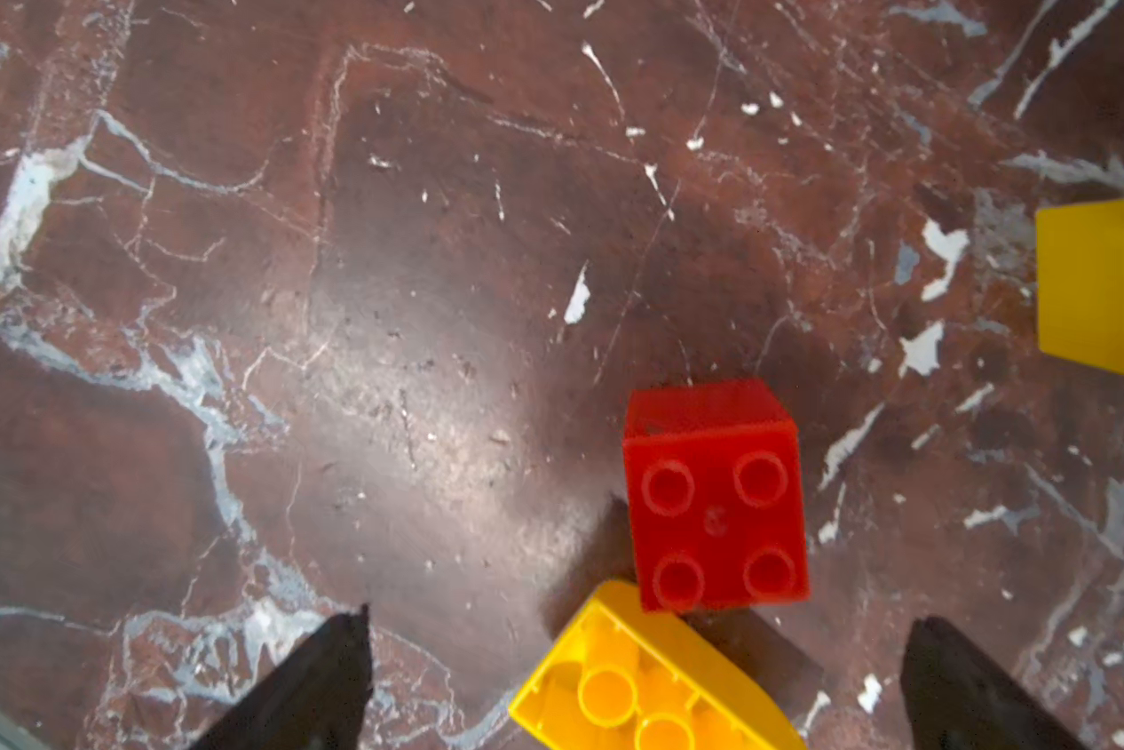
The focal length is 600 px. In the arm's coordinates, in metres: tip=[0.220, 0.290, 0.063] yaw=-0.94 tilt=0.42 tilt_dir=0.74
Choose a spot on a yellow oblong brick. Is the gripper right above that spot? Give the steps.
Yellow oblong brick: at (664, 724)
Spot straight below the gripper: (636, 591)
Gap right in the picture: about 0.006 m
Gap up in the picture: about -0.039 m
Picture right, in the arm's axes = (cos(yaw), sin(yaw)) = (cos(-0.94), sin(-0.94)) = (0.590, -0.808)
Picture up, in the arm's axes = (-sin(yaw), cos(yaw)) = (0.808, 0.590)
Move = gap right * picture right + gap up * picture up = 0.006 * (0.590, -0.808) + (-0.039) * (0.808, 0.590) = (-0.028, -0.028) m
New position = tip + move = (0.220, 0.290) + (-0.028, -0.028) = (0.192, 0.262) m
Length of the move = sqrt((-0.028)^2 + (-0.028)^2) = 0.040 m
Lined up (within 0.02 m)? 0.040 >= 0.02, so no
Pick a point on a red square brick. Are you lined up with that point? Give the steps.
Red square brick: at (709, 504)
Spot straight below the gripper: (636, 591)
Gap right in the picture: about 0.013 m
Gap up in the picture: about 0.015 m
Picture right, in the arm's axes = (cos(yaw), sin(yaw)) = (cos(-0.94), sin(-0.94)) = (0.590, -0.808)
Picture up, in the arm's axes = (-sin(yaw), cos(yaw)) = (0.808, 0.590)
Move = gap right * picture right + gap up * picture up = 0.013 * (0.590, -0.808) + 0.015 * (0.808, 0.590) = (0.020, -0.002) m
New position = tip + move = (0.220, 0.290) + (0.020, -0.002) = (0.240, 0.288) m
Length of the move = sqrt(0.020^2 + (-0.002)^2) = 0.02010 m
Lined up (within 0.02 m)? 0.02010 >= 0.02, so no
